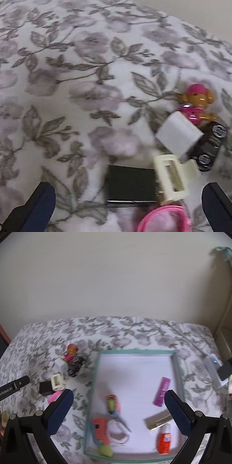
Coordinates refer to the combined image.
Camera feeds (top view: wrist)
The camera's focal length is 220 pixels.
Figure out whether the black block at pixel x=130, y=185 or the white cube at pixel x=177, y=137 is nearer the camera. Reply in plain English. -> The black block sits closer.
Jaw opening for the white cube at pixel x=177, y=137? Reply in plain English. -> About 4.3 centimeters, judging by the image.
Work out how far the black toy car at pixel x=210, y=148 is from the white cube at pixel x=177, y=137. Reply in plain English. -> About 4.8 centimeters.
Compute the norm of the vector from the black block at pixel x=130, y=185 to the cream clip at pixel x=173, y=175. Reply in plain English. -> 5.1 centimeters or so.
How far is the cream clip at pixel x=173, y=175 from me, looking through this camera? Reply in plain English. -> About 22.9 centimeters from the camera.
